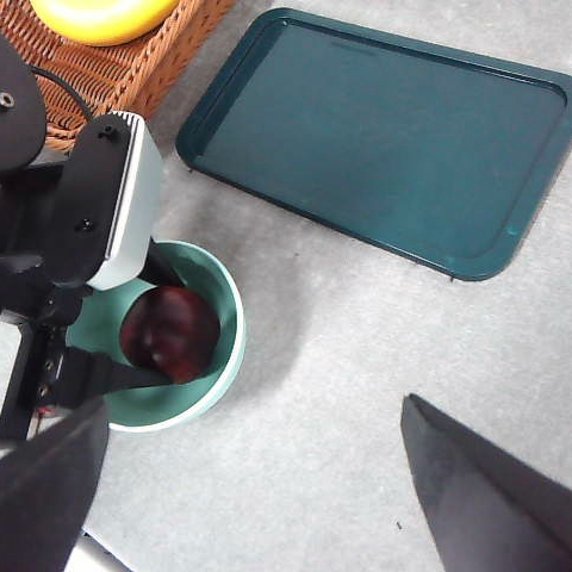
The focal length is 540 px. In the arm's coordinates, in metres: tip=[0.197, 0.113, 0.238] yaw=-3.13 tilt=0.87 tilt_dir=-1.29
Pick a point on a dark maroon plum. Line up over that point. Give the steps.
Dark maroon plum: at (169, 328)
Spot straight below the gripper: (368, 497)
Gap right in the image ~ -0.101 m
Gap up in the image ~ 0.089 m
Image right, in the arm's axes = (cos(yaw), sin(yaw)) = (cos(-3.13), sin(-3.13)) = (-1.000, -0.012)
Image up, in the arm's axes = (-sin(yaw), cos(yaw)) = (0.012, -1.000)
Move = gap right * image right + gap up * image up = -0.101 * (-1.000, -0.012) + 0.089 * (0.012, -1.000) = (0.102, -0.088) m
Goal = tip + move = (0.197, 0.113) + (0.102, -0.088) = (0.299, 0.025) m
Length of the move = sqrt(0.102**2 + (-0.088)**2) = 0.135 m
Lined up before moving (within 0.02 m)? 0.135 >= 0.02, so no
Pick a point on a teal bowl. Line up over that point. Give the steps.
Teal bowl: at (143, 410)
Spot straight below the gripper: (368, 497)
Gap right in the image ~ -0.122 m
Gap up in the image ~ 0.046 m
Image right, in the arm's axes = (cos(yaw), sin(yaw)) = (cos(-3.13), sin(-3.13)) = (-1.000, -0.012)
Image up, in the arm's axes = (-sin(yaw), cos(yaw)) = (0.012, -1.000)
Move = gap right * image right + gap up * image up = -0.122 * (-1.000, -0.012) + 0.046 * (0.012, -1.000) = (0.123, -0.045) m
Goal = tip + move = (0.197, 0.113) + (0.123, -0.045) = (0.320, 0.068) m
Length of the move = sqrt(0.123**2 + (-0.045)**2) = 0.131 m
Lined up before moving (within 0.02 m)? 0.131 >= 0.02, so no
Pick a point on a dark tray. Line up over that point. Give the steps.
Dark tray: at (418, 148)
Spot straight below the gripper: (368, 497)
Gap right in the image ~ 0.057 m
Gap up in the image ~ 0.228 m
Image right, in the arm's axes = (cos(yaw), sin(yaw)) = (cos(-3.13), sin(-3.13)) = (-1.000, -0.012)
Image up, in the arm's axes = (-sin(yaw), cos(yaw)) = (0.012, -1.000)
Move = gap right * image right + gap up * image up = 0.057 * (-1.000, -0.012) + 0.228 * (0.012, -1.000) = (-0.054, -0.229) m
Goal = tip + move = (0.197, 0.113) + (-0.054, -0.229) = (0.143, -0.116) m
Length of the move = sqrt((-0.054)**2 + (-0.229)**2) = 0.235 m
Lined up before moving (within 0.02 m)? 0.235 >= 0.02, so no
